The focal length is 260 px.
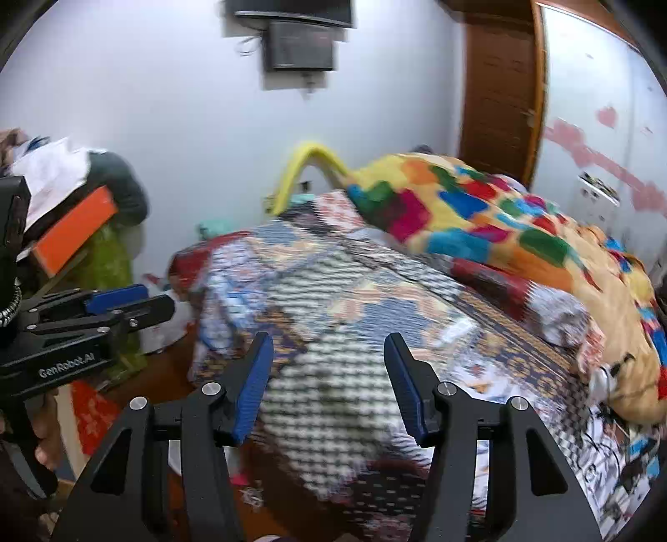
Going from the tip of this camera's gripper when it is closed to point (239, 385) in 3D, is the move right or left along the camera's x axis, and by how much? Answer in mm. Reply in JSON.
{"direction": "left", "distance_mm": 31}

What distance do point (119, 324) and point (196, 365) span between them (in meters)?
0.39

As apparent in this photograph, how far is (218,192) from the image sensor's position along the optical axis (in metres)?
1.14

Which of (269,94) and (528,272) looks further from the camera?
(269,94)

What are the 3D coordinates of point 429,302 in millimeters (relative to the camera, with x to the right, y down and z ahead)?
(195, 50, 457)

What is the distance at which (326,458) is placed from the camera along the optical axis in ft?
1.03

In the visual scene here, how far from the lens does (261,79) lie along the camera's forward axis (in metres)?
0.95

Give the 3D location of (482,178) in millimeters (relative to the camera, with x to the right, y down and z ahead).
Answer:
(651, -405, 871)

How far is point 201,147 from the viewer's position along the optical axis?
96.4 cm

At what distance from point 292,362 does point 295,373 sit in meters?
0.02

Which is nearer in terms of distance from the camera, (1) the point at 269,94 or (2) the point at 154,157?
(2) the point at 154,157

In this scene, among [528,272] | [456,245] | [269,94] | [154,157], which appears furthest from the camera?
[269,94]

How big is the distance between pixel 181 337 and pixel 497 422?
1155 mm

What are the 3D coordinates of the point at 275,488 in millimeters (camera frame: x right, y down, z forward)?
(-143, 607, 539)

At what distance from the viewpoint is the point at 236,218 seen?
1.27 meters

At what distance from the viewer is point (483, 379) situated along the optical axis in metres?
0.32

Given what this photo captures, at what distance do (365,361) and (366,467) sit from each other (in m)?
0.17

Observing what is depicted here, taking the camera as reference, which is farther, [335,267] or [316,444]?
[335,267]

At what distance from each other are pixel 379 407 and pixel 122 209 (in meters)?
1.02

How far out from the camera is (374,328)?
421 mm

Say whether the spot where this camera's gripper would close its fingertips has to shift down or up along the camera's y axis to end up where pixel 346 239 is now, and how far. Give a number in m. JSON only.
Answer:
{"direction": "up", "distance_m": 0.126}

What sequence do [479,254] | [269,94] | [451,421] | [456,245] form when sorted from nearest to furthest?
[451,421], [479,254], [456,245], [269,94]

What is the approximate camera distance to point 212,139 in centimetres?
97.6

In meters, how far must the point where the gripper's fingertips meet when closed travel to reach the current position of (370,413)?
0.24

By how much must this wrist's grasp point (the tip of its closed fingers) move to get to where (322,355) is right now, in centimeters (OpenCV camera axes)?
(-0.6, 8.8, 25.6)

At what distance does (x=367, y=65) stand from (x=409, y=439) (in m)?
1.85

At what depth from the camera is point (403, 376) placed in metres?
0.09
